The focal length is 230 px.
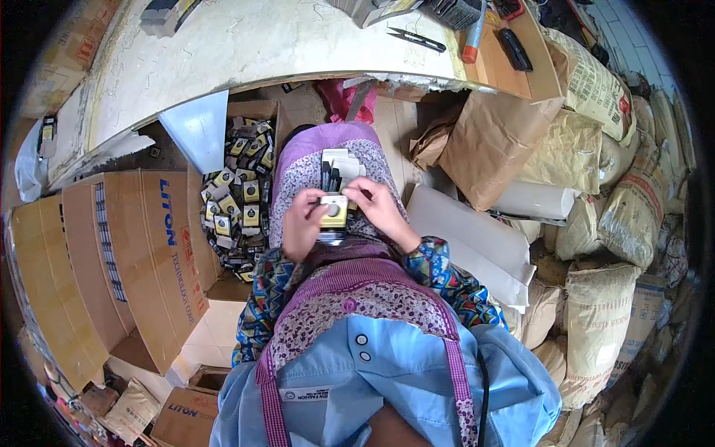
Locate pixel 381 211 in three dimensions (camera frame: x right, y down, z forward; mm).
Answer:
(47, -25, 374)

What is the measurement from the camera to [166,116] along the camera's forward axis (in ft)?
0.864

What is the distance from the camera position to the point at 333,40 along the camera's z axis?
266 millimetres

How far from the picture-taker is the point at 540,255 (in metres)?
1.002

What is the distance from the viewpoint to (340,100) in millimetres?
785

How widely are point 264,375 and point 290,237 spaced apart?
0.214m

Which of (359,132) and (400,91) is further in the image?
(400,91)

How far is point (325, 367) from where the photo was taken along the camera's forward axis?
0.591ft

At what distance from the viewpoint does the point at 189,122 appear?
28.7 centimetres

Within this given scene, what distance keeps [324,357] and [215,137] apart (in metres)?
0.368

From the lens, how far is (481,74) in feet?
1.001

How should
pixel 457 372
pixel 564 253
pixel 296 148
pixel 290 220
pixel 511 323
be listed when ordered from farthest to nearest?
pixel 564 253 → pixel 511 323 → pixel 296 148 → pixel 290 220 → pixel 457 372

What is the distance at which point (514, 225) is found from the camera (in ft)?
3.301

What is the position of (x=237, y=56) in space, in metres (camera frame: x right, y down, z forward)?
(-0.179, -0.264, 0.248)

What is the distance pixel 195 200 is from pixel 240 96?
52.8 centimetres

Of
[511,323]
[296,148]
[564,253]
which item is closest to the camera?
[296,148]

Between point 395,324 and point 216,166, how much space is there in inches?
15.18

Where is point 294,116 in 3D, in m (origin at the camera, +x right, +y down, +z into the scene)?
(-0.251, -0.478, 0.895)

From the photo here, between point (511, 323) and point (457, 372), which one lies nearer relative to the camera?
point (457, 372)

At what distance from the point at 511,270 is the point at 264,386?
2.338 feet

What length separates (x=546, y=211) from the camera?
2.347ft

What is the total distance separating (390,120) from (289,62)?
80.9 cm
